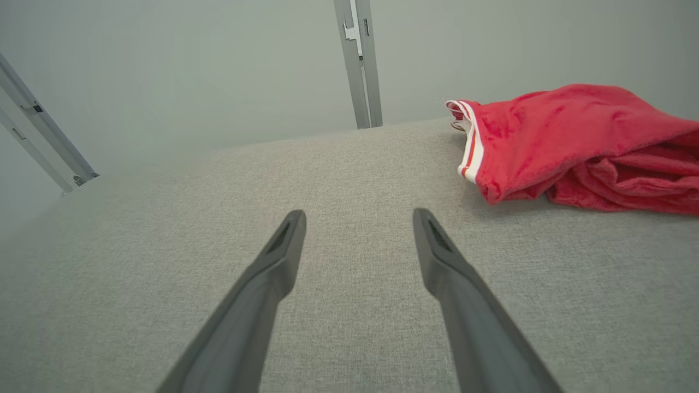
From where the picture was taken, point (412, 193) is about 0.28 m away.
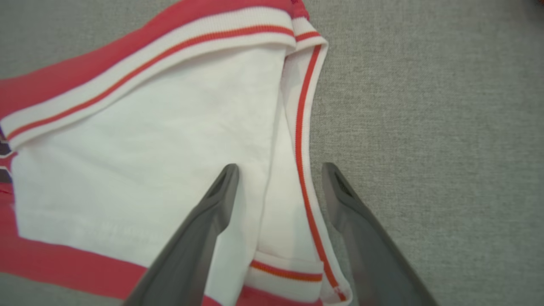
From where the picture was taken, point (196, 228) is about 0.07 m away.
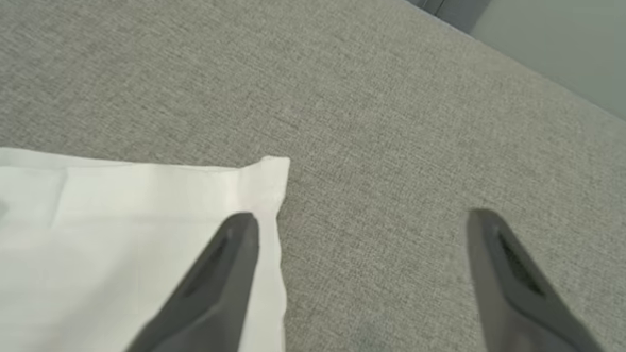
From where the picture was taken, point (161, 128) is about 0.20 m away.
